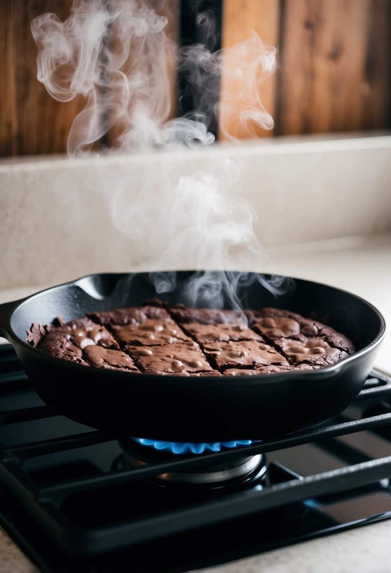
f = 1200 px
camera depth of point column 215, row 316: 1069 millimetres
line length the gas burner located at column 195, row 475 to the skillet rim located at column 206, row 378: 114 millimetres
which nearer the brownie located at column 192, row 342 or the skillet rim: the skillet rim
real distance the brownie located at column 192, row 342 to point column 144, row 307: 92 millimetres
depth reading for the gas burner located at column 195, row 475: 868 millimetres
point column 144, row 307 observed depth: 1076 millimetres
